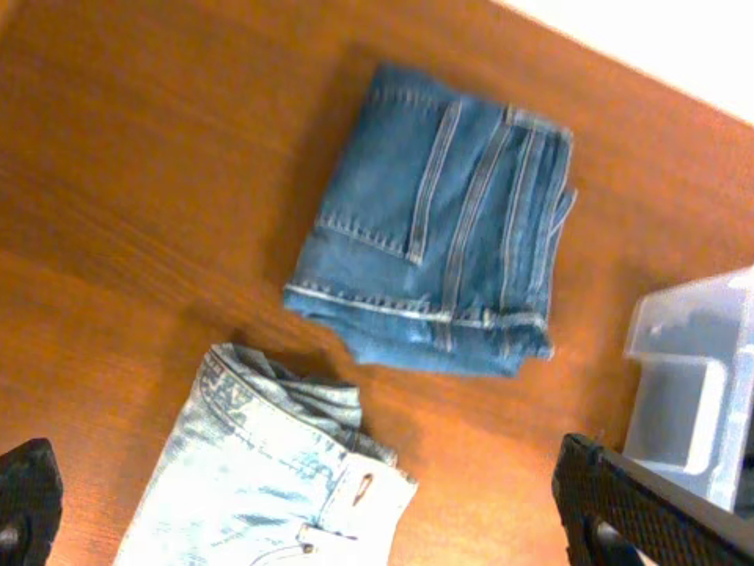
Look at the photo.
Which half of the photo could you skip when looking for the part of the container at pixel x=717, y=362, right or left?
=> left
To push the container at pixel x=717, y=362 off the farther of the photo's left and right edges, which side of it do I poke, right or left?
=> right
